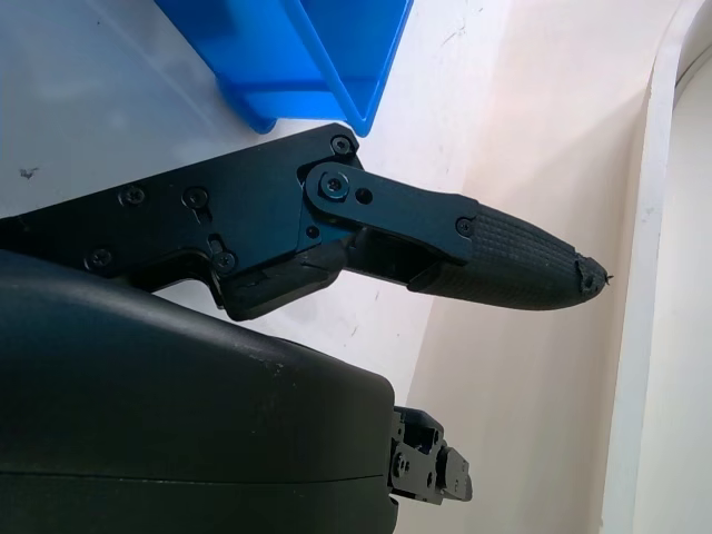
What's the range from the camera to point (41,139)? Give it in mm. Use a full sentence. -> From the viewpoint of this photo, point (41,139) is 162 millimetres away.
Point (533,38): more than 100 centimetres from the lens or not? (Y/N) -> N
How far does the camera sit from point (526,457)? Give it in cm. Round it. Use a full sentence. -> The depth of point (526,457) is 66 centimetres.
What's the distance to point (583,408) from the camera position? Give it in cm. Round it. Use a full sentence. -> From the lens, point (583,408) is about 64 centimetres away.
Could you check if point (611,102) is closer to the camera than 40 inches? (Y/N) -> Y
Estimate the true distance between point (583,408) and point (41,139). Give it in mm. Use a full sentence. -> The Euclidean distance from point (583,408) to point (41,139) measures 697 millimetres.
